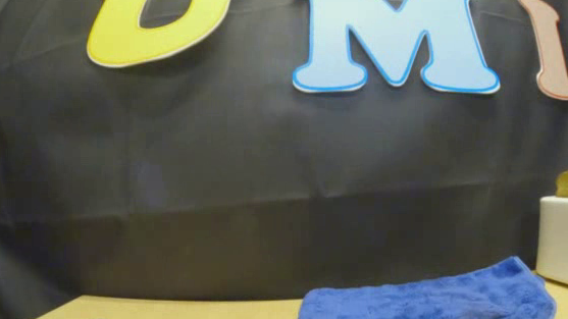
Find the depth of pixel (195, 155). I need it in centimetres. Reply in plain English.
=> The z-distance from the camera to pixel (195, 155) is 58.5 centimeters.
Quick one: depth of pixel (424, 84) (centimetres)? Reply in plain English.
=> Seen from the camera, pixel (424, 84) lies at a depth of 55.9 centimeters.
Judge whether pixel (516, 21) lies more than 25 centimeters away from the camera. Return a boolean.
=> true
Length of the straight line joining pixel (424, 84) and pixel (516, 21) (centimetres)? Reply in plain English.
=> The distance of pixel (424, 84) from pixel (516, 21) is about 32.9 centimeters.
